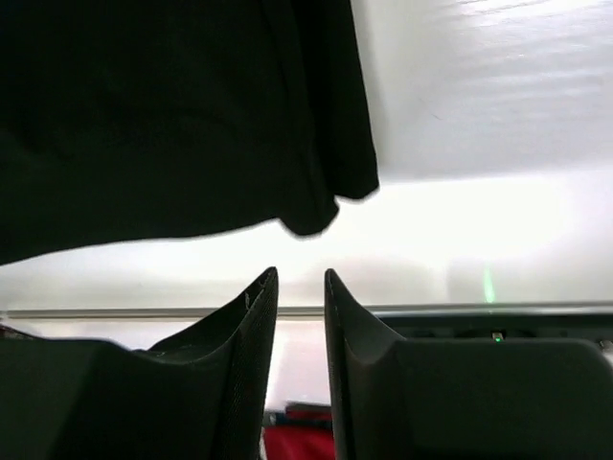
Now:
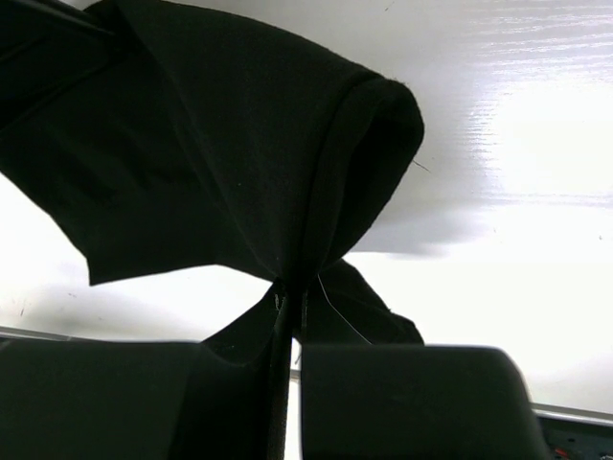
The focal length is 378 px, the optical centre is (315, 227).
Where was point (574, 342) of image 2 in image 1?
[556, 233]
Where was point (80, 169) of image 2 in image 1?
out of view
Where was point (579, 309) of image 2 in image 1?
[560, 191]
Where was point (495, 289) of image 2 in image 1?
[440, 186]
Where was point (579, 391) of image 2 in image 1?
[568, 283]
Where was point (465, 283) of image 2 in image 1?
[397, 184]
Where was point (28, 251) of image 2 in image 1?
out of view
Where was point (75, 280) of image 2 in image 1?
out of view
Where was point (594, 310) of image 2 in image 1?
[580, 191]
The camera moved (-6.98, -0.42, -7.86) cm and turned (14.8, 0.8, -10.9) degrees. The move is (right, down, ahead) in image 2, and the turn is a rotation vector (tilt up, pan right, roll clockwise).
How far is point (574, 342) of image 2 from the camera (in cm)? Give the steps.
In image 1: (556, 233)
Lens distortion: small
Corrected for the turn = (556, 233) rotated by (-14.8, -0.8, 10.9) degrees = (546, 380)
Parallax in y = 380 − 342 = 38 px
Pixels from centre = 380 − 227 = 153 px
Depth = (focal length × move down − pixels from centre × move ahead) ÷ parallax = (378 × (-0.42) − 153 × (-7.86)) ÷ 38 = (-158.76 − (-1202.58)) ÷ 38 = 1043.82 ÷ 38 = 27.5 cm
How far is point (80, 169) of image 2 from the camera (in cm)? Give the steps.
In image 1: out of view, so can't triangulate
Depth ≈ 26.6 cm
